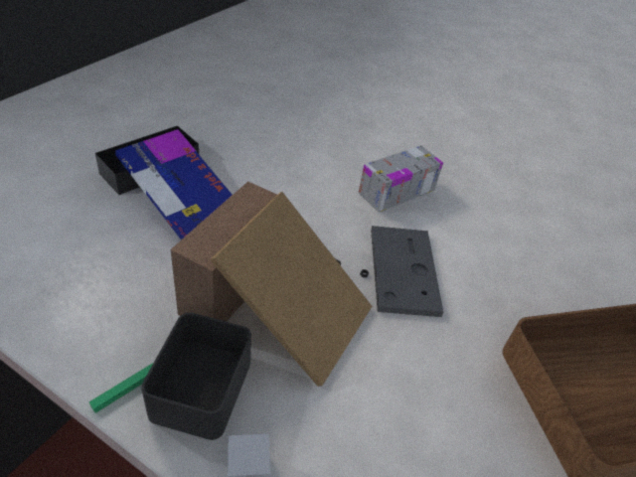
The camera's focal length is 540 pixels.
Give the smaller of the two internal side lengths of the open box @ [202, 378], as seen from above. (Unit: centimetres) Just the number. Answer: 7
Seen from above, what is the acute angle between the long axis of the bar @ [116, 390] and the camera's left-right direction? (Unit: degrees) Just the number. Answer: 43
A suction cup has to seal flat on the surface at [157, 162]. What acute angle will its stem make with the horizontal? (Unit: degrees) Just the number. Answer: 77
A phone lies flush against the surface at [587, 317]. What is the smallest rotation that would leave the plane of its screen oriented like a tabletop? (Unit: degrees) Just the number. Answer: 90
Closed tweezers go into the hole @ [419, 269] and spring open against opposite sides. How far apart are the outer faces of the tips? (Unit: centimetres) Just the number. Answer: 2
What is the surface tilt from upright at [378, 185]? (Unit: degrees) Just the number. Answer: 1
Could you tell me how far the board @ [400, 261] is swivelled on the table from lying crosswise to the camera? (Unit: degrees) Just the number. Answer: 89
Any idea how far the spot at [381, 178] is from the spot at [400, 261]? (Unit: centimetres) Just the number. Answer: 12
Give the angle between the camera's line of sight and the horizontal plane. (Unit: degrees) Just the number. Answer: 43
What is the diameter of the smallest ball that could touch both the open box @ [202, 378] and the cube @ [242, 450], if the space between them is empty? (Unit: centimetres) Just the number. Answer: 2
